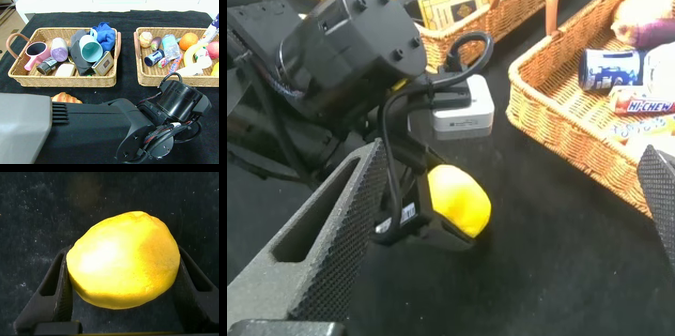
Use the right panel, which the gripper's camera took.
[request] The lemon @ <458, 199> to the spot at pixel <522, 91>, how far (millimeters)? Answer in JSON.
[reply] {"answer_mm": 144}
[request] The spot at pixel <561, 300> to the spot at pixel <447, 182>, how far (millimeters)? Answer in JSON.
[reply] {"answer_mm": 148}
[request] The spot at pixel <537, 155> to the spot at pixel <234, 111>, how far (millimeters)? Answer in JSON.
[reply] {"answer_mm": 288}
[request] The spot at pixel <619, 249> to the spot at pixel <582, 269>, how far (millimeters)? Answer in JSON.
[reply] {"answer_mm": 43}
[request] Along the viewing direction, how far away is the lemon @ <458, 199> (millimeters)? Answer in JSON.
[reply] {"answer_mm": 301}
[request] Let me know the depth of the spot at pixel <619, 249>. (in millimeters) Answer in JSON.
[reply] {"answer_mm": 324}
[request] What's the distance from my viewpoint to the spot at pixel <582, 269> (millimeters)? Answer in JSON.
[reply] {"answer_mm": 318}
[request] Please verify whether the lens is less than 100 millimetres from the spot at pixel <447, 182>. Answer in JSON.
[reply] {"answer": false}
